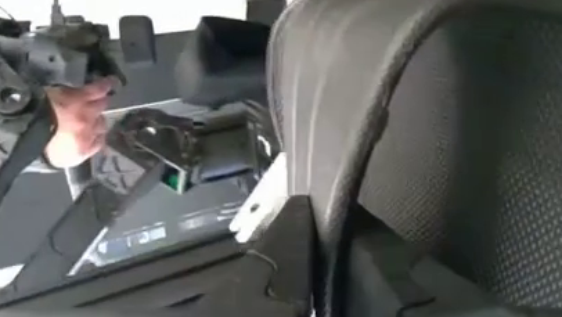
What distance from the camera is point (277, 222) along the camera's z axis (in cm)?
8.8

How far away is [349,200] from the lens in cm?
8.7

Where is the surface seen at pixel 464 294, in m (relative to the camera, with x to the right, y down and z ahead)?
(0.025, 0.018, 0.062)

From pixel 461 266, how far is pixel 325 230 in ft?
0.145

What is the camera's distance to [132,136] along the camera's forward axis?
43.0 cm

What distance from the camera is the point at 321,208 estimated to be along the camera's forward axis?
0.094 meters

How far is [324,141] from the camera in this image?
10.0 cm

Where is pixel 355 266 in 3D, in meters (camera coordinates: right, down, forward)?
(0.013, 0.019, 0.079)

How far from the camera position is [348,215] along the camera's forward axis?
8.9 centimetres

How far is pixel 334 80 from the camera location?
103mm

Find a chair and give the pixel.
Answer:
[496,164]

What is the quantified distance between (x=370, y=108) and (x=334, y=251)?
0.092ft

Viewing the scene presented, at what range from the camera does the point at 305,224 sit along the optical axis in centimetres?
8.7

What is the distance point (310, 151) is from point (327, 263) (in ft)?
0.094

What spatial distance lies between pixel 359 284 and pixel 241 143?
1.248 feet
